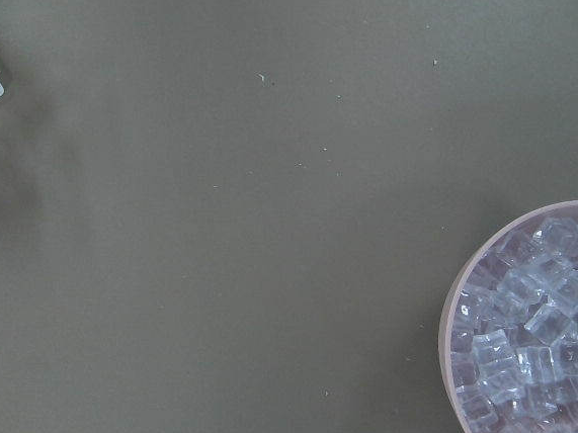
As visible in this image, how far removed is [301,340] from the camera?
0.380 metres

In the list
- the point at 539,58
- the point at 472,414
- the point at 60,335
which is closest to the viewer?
the point at 472,414

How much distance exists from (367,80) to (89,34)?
9.79 inches

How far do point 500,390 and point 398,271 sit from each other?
0.116 meters

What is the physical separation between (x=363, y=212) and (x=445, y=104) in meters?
0.121

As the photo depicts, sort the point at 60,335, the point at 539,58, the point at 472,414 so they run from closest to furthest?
the point at 472,414 < the point at 60,335 < the point at 539,58

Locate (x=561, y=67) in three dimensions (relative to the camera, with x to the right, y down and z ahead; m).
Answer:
(0.243, -0.133, 0.418)

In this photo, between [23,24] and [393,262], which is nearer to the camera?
[393,262]

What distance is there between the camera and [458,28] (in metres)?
0.424

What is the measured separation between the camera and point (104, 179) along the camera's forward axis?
15.76 inches

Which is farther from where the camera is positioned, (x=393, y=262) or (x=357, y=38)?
(x=357, y=38)

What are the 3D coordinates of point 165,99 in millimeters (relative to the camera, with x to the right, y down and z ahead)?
(-107, -101, 412)

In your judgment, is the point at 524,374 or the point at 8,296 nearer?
the point at 524,374

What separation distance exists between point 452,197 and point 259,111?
0.181 meters

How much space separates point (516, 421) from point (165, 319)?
0.270 meters

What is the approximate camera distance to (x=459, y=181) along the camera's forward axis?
40.1cm

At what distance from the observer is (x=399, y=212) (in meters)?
0.397

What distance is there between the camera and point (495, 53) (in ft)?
1.379

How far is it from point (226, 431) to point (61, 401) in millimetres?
133

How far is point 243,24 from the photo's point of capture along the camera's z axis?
42.3cm

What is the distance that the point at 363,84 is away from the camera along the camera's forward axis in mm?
415

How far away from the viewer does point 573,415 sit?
0.324m

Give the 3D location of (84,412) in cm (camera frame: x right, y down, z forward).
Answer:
(-16.2, 15.5, 37.0)
